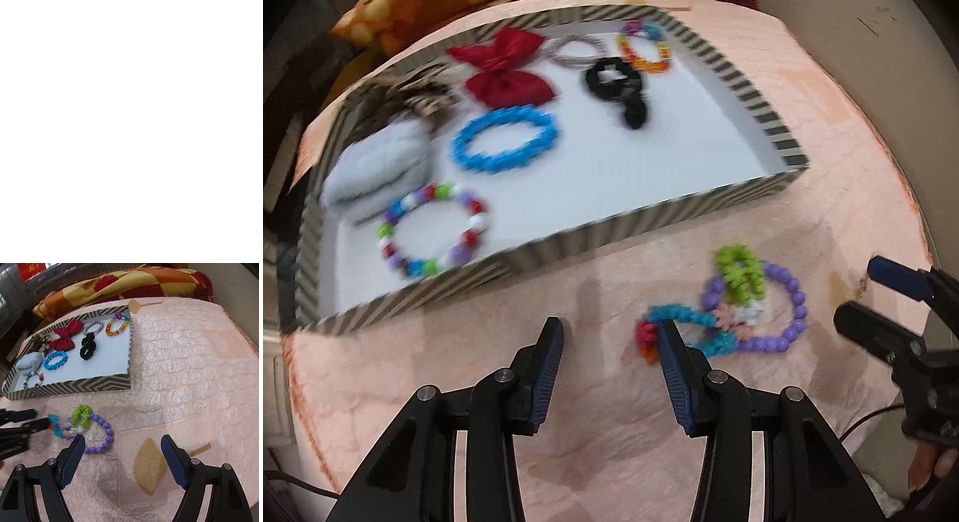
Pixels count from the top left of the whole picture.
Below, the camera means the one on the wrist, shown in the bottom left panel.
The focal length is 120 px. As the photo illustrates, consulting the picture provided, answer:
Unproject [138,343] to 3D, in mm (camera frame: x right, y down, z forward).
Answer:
(17, -93, 221)

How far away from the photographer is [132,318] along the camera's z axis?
27.5 centimetres

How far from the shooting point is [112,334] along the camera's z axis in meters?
0.236

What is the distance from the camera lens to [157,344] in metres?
0.214

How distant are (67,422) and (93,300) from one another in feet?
1.249

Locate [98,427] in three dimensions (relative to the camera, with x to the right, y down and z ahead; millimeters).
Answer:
(-41, 46, 154)

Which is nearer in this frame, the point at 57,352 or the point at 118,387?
the point at 118,387

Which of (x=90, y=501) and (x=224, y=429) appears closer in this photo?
(x=90, y=501)

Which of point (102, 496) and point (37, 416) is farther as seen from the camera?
point (37, 416)

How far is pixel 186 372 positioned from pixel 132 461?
0.151m

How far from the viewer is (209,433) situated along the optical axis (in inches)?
5.15

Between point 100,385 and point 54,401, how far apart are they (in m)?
0.097

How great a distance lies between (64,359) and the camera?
0.724 ft

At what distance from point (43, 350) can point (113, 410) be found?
241 mm

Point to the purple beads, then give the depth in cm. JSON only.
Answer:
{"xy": [104, 434], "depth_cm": 15.0}

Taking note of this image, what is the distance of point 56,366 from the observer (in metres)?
0.218

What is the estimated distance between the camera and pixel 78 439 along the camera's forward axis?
0.093 m

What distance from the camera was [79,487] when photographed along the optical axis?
0.378 ft
